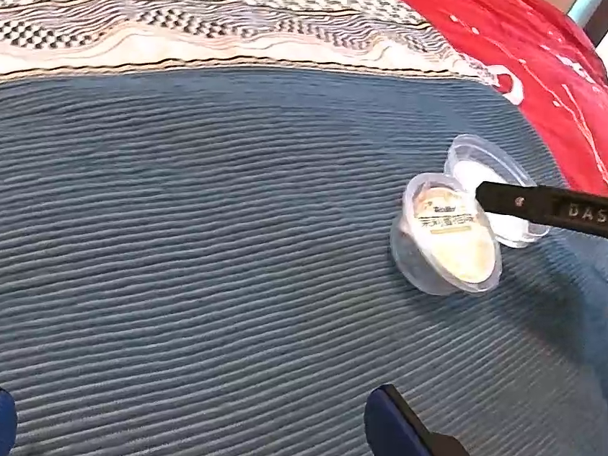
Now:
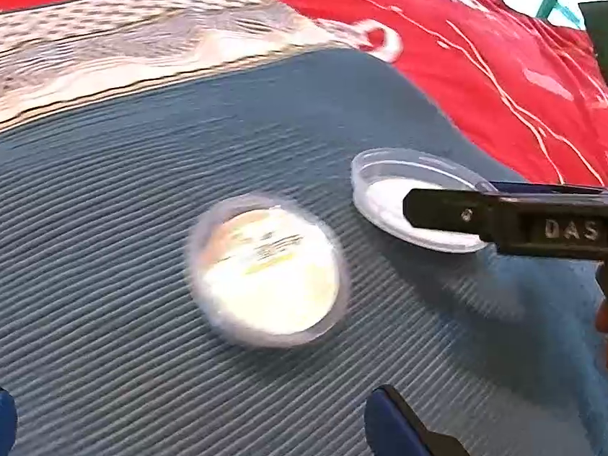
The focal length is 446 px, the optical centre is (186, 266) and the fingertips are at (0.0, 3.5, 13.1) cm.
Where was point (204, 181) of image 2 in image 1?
[391, 158]
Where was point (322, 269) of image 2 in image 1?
[485, 244]
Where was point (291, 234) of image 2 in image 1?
[468, 212]
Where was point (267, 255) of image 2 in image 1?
[449, 224]
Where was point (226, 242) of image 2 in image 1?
[423, 205]
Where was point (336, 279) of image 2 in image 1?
[493, 255]
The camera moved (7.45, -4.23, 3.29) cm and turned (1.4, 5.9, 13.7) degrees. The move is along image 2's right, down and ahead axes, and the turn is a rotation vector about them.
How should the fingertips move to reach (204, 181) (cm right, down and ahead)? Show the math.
In image 1: (391, 158)
Lens distortion: too large to triangulate
Depth ≈ 24.0 cm
Right of the camera = (x - centre x) × depth / focal length = (204 - 186) × 24.0 / 446 = 1.0 cm
Down from the camera = (y - centre y) × depth / focal length = (181 - 266) × 24.0 / 446 = -4.6 cm
Offset = (right, down, depth) - fingertips = (1.0, -4.6, 24.0) - (0.0, 3.5, 13.1) = (1.0, -8.1, 10.9) cm
Between the fingers? no
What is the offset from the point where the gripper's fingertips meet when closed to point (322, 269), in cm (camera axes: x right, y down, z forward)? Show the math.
In image 1: (485, 244)
Lens distortion: too large to triangulate
Depth ≈ 17.8 cm
Right of the camera ≈ 5.6 cm
Down from the camera ≈ 0.1 cm
Offset = (right, down, depth) - fingertips = (5.6, 0.1, 17.8) - (0.0, 3.5, 13.1) = (5.6, -3.4, 4.7) cm
Between the fingers? no
